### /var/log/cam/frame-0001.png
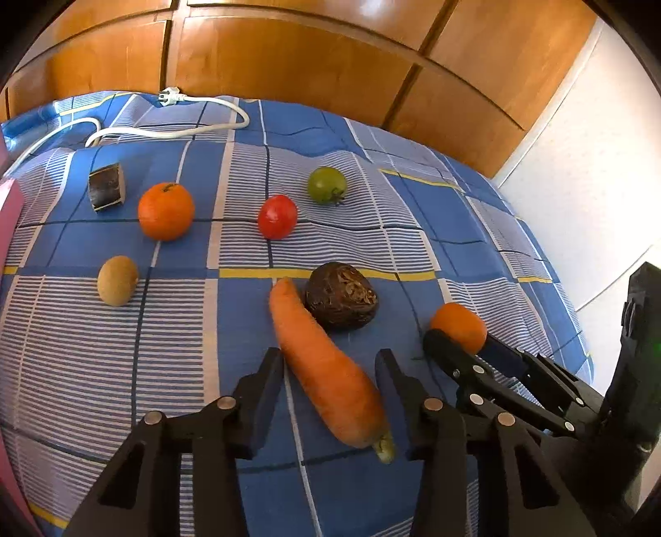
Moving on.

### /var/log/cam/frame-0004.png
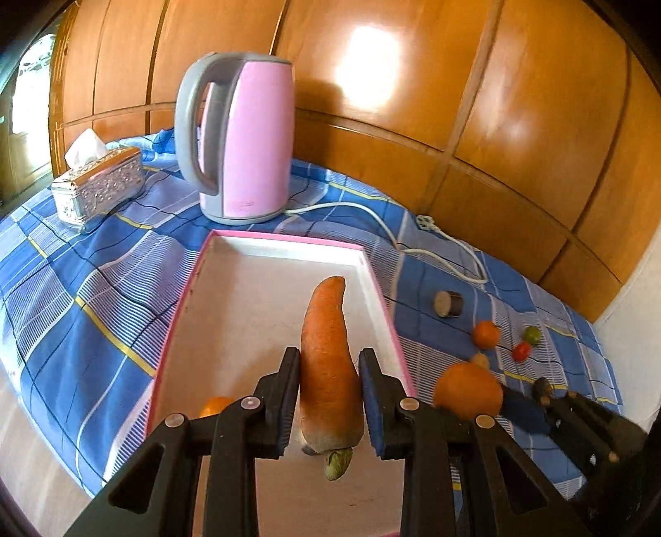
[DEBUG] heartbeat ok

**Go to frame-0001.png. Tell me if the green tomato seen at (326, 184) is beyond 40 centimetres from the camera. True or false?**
false

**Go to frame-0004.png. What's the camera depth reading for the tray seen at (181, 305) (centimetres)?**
18.8 centimetres

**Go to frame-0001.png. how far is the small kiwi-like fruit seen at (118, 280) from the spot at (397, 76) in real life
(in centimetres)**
45.4 centimetres

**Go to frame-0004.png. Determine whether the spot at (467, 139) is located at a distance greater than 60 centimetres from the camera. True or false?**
false

